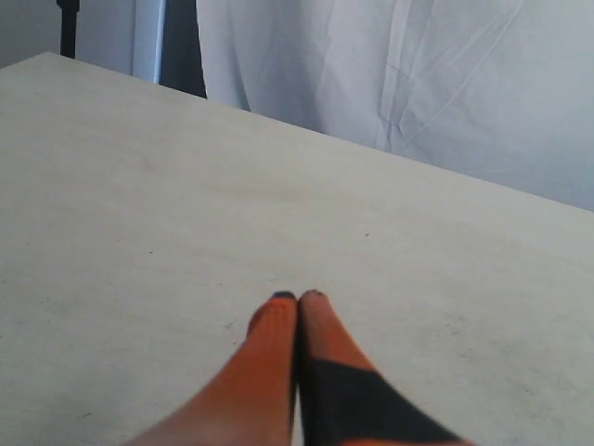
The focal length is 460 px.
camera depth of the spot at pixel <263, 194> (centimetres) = 50
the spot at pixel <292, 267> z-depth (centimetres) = 41
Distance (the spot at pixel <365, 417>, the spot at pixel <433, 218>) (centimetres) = 51
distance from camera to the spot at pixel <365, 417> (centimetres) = 7
